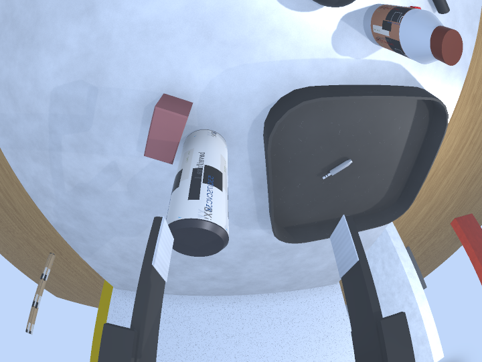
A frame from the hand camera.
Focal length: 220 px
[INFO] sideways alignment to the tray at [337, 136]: 11.7 centimetres to the right
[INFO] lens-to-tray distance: 25.9 centimetres
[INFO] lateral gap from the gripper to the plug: 13.1 centimetres to the right
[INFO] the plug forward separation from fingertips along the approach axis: 15.0 centimetres
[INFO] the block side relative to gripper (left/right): left
